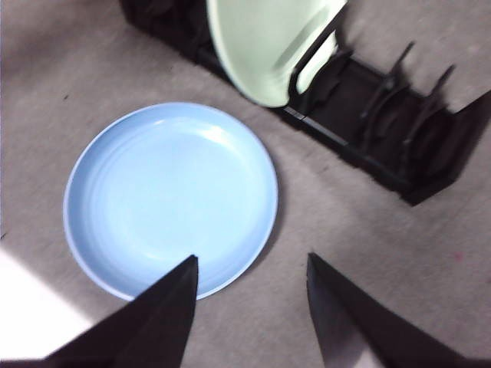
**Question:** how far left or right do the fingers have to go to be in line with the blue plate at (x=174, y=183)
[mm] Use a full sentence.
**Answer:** The lateral move that lines the hand up with the blue plate at (x=174, y=183) is 81 millimetres left.

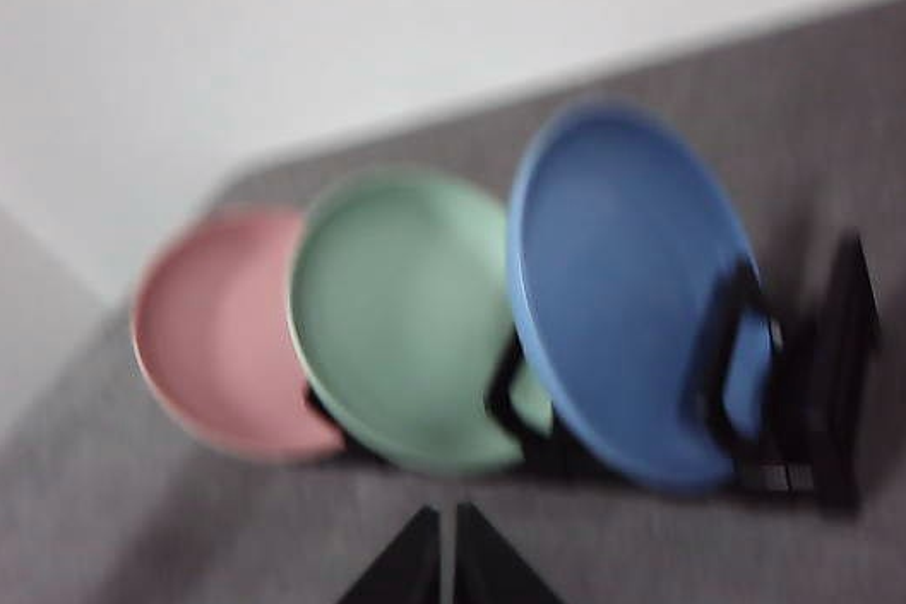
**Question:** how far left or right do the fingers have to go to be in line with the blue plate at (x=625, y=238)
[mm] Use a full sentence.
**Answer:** The lateral move that lines the hand up with the blue plate at (x=625, y=238) is 95 millimetres right.

